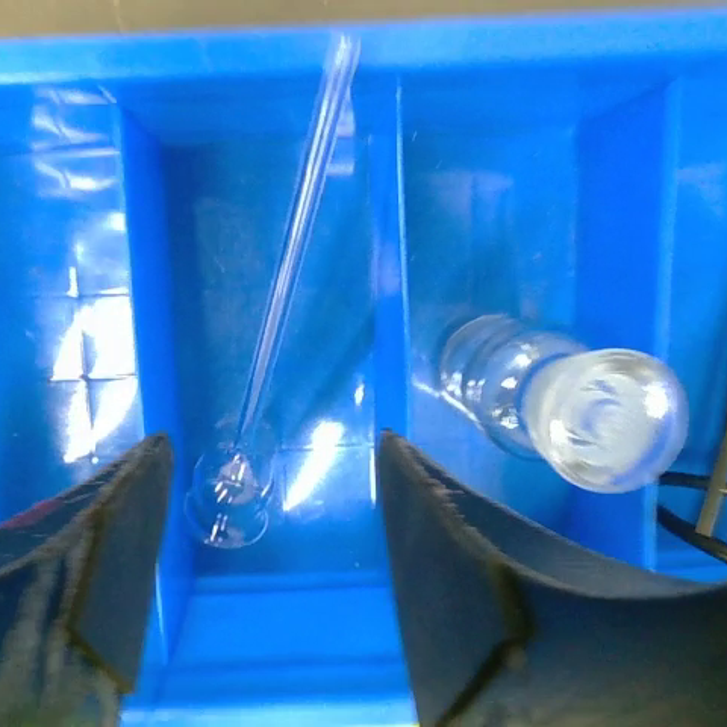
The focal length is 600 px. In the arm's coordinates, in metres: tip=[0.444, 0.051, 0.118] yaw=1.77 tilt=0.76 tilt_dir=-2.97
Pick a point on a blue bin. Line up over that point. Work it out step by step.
Blue bin: at (44, 220)
Where the gripper would land: (270, 391)
Gap right in the picture: about -0.089 m
Gap up in the picture: about 0.067 m
Picture right, in the arm's axes = (cos(yaw), sin(yaw)) = (cos(1.77), sin(1.77)) = (-0.198, 0.980)
Picture up, in the arm's axes = (-sin(yaw), cos(yaw)) = (-0.980, -0.198)
Move = gap right * picture right + gap up * picture up = -0.089 * (-0.198, 0.980) + 0.067 * (-0.980, -0.198) = (-0.048, -0.100) m
Target = tip + move = (0.444, 0.051) + (-0.048, -0.100) = (0.396, -0.049) m
Distance to move = sqrt((-0.048)^2 + (-0.100)^2) = 0.111 m
Lined up already (within 0.02 m)? 0.111 >= 0.02, so no
